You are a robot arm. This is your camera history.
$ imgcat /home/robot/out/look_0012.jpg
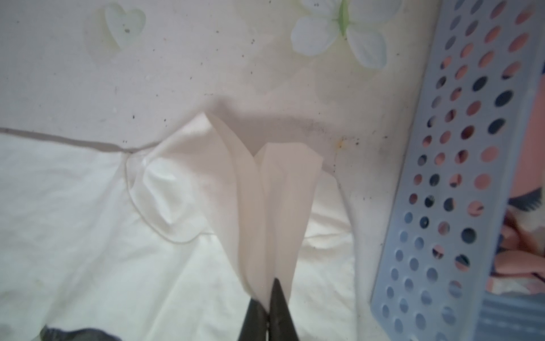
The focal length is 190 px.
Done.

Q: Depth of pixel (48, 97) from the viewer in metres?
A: 0.158
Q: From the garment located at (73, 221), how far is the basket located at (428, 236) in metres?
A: 0.276
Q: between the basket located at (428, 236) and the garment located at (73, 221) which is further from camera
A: garment
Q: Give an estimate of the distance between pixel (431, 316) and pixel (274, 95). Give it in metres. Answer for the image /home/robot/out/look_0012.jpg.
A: 0.182
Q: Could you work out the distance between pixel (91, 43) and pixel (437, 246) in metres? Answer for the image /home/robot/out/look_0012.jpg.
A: 0.298
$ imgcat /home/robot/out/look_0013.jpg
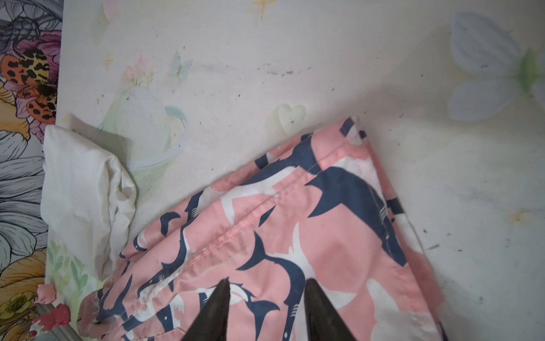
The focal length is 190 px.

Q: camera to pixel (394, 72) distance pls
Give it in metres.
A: 0.182
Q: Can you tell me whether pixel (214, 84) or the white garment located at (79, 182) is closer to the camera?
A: pixel (214, 84)
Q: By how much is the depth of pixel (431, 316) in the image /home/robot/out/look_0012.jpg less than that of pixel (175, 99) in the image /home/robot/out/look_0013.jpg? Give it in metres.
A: 0.183
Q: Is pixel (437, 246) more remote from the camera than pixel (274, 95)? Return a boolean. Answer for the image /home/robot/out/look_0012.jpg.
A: false
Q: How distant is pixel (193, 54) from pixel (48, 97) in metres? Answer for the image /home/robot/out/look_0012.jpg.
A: 0.124
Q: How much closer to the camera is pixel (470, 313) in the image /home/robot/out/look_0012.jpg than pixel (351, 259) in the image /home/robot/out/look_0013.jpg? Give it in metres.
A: 0.078
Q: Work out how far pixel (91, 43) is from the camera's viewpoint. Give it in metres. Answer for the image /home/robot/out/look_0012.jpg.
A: 0.158
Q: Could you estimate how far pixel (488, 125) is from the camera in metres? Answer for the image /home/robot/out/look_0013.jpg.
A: 0.156
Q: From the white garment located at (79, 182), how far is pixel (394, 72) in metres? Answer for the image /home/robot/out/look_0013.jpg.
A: 0.529
